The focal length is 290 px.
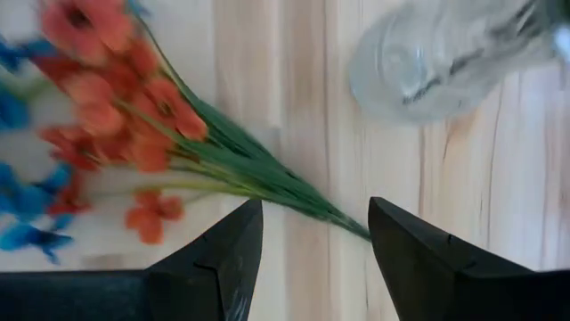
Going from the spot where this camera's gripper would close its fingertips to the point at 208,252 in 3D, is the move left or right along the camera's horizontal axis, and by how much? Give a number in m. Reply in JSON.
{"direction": "left", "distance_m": 0.029}

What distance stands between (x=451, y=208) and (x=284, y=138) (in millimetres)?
159

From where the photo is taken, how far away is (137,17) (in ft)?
0.601

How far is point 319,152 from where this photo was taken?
218mm

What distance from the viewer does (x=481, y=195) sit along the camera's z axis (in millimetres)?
253

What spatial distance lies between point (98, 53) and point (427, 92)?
0.231m

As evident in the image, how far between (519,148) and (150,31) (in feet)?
1.037

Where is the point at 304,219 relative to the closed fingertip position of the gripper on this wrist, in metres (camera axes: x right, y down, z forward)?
(0.000, 0.026, 0.110)

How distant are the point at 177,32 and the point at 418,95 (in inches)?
7.33

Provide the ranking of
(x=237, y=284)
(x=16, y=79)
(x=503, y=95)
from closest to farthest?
(x=237, y=284)
(x=16, y=79)
(x=503, y=95)

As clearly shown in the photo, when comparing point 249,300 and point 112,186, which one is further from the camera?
point 112,186

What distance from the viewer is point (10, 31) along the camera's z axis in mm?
170

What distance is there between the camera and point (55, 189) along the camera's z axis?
18.0 centimetres

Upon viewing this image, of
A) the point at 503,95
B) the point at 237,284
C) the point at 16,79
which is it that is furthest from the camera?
the point at 503,95

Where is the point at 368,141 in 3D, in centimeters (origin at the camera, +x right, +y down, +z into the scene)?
(6.1, -1.6, 22.6)

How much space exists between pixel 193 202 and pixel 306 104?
0.351 ft

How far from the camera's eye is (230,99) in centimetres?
20.1

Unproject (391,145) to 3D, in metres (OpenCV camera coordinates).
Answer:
(0.081, -0.012, 0.231)

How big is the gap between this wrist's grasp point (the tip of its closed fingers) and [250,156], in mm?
100

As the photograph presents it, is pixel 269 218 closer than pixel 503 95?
Yes

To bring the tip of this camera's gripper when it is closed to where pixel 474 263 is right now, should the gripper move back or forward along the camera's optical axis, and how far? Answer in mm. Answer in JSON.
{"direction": "back", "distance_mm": 50}

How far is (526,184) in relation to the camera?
0.263 m

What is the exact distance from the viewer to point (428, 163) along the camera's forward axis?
23.9 cm

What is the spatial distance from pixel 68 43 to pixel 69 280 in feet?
0.552

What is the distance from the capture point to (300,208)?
0.710 feet

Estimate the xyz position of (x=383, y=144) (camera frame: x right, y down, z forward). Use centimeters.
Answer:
(7.4, -1.4, 22.9)

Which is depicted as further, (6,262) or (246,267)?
(6,262)
